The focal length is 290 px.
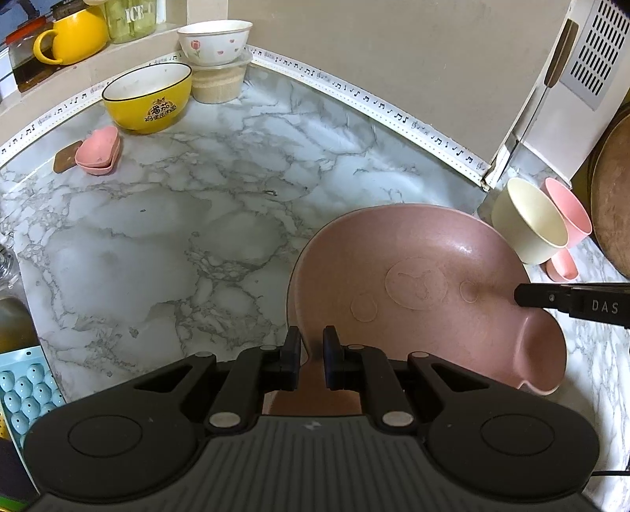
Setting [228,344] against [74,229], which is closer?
[228,344]

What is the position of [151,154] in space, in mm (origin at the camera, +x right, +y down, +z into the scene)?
(-201, -136, 314)

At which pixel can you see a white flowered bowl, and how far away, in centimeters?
(214,41), 29.4 centimeters

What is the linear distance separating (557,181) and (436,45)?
1.010 ft

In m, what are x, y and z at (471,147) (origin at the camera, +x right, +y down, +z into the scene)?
(0.177, -0.128, 0.276)

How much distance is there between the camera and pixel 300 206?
0.962ft

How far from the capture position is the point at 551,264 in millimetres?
289

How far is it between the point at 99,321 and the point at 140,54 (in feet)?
1.296

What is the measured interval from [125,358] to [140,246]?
10.7 cm

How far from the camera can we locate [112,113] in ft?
0.903

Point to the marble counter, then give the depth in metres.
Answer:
(157, 244), 0.247 metres

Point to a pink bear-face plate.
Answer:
(425, 291)

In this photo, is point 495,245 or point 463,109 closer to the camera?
point 495,245

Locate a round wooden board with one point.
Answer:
(614, 196)

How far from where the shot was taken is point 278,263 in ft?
0.832

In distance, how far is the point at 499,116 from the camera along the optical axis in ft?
0.749

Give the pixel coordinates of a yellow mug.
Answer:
(77,38)

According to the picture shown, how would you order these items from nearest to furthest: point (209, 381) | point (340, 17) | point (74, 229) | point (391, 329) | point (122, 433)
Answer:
point (122, 433)
point (209, 381)
point (391, 329)
point (74, 229)
point (340, 17)

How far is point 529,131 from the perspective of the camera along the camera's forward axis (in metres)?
0.372

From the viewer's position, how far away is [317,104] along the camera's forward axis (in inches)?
14.46

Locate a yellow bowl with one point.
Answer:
(147, 96)

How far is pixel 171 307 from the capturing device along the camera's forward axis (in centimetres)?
21.7

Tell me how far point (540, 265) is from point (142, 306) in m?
0.455
